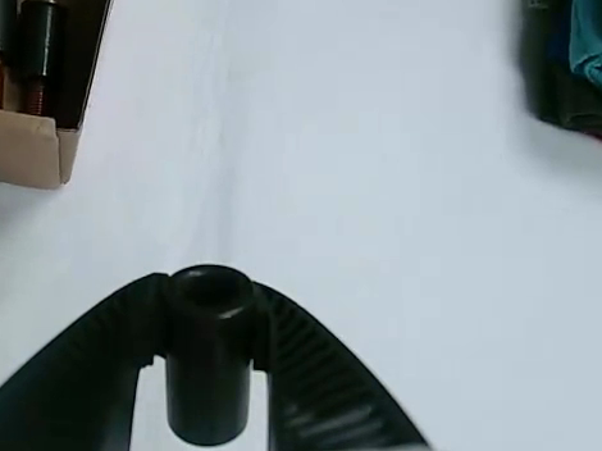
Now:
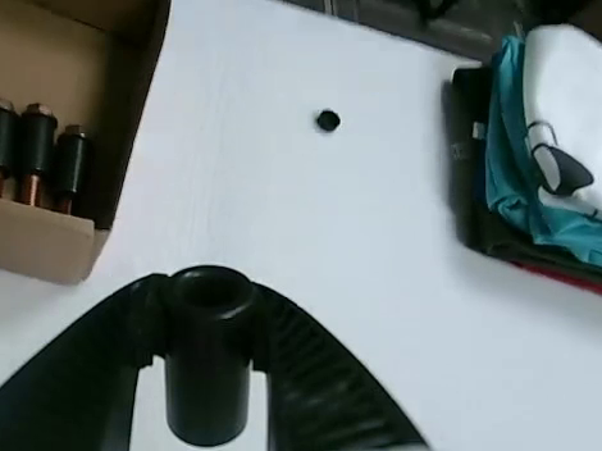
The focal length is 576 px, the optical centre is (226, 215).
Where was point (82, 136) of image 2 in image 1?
[51, 2]
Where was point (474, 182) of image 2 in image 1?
[554, 37]
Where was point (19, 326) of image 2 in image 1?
out of view
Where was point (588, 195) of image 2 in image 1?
out of view
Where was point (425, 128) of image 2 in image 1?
out of view
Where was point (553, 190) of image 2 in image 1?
out of view
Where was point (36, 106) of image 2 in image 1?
out of view
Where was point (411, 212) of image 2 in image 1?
[472, 79]
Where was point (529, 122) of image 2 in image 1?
out of view
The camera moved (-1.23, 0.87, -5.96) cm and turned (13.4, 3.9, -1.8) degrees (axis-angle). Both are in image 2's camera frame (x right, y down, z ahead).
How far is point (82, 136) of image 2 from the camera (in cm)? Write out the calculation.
Same point in image 1: (51, 2)
Lens distortion: small
Corrected for the turn = (51, 2) rotated by (-13.4, -3.9, 1.8) degrees = (23, 137)
Shift in x = 23 − 82 = -59 px
Pixels from centre = 23 − 226 = -203 px
Depth = (focal length × move right − pixels from centre × move ahead) ÷ shift = (576 × (-1.23) − (-203) × (-5.96)) ÷ (-59) = (-708.48 − 1209.88) ÷ (-59) = -1918.36 ÷ (-59) = 32.5 cm
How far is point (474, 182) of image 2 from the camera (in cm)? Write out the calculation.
Same point in image 1: (554, 37)
Lens distortion: small
Corrected for the turn = (554, 37) rotated by (-13.4, -3.9, 1.8) degrees = (495, 189)
Shift in x = 495 − 474 = 21 px
Pixels from centre = 495 − 226 = 269 px
Depth = (focal length × move right − pixels from centre × move ahead) ÷ shift = (576 × (-1.23) − 269 × (-5.96)) ÷ 21 = (-708.48 − (-1603.24)) ÷ 21 = 894.76 ÷ 21 = 42.6 cm
